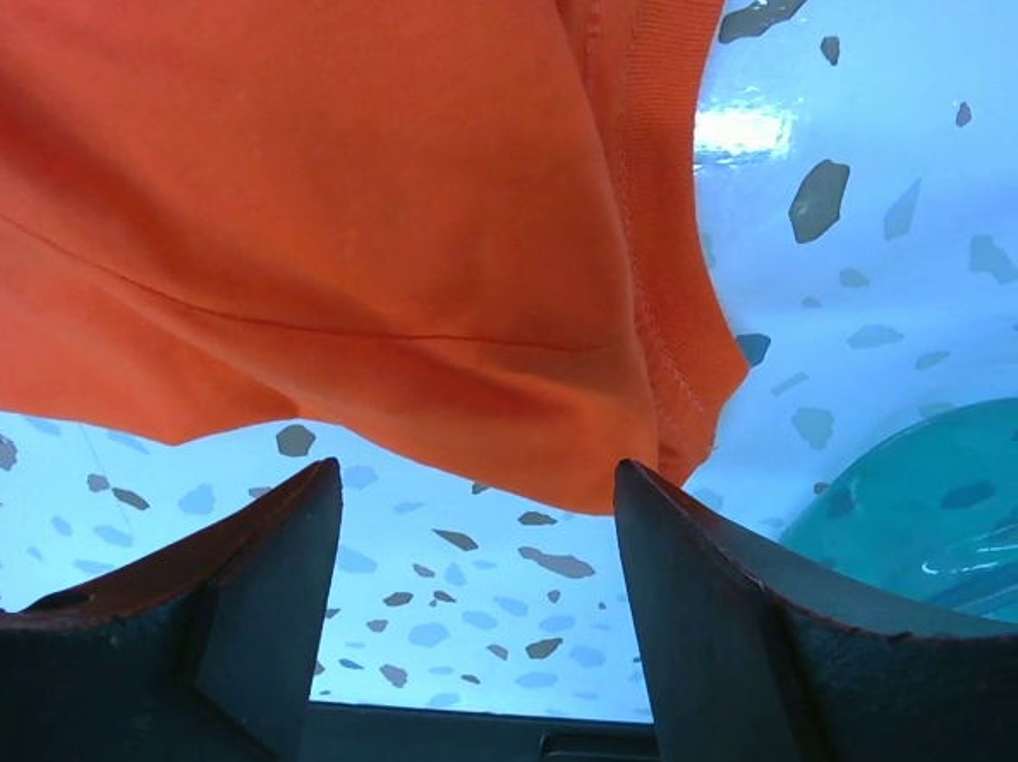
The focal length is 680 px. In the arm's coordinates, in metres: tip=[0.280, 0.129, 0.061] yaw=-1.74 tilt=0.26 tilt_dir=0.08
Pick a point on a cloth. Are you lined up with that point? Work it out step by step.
Cloth: at (387, 206)
Going straight down, the gripper lands at: (485, 392)
Offset right in the image ≈ -0.023 m
Offset up in the image ≈ 0.047 m
Image right, in the arm's axes = (cos(yaw), sin(yaw)) = (cos(-1.74), sin(-1.74)) = (-0.168, -0.986)
Image up, in the arm's axes = (-sin(yaw), cos(yaw)) = (0.986, -0.168)
Move = offset right × image right + offset up × image up = -0.023 × (-0.168, -0.986) + 0.047 × (0.986, -0.168) = (0.050, 0.015) m
Target = tip + move = (0.280, 0.129) + (0.050, 0.015) = (0.330, 0.144) m
Length of the move = √(0.050² + 0.015²) = 0.052 m
Lined up (within 0.02 m)? 0.052 ≥ 0.02, so no
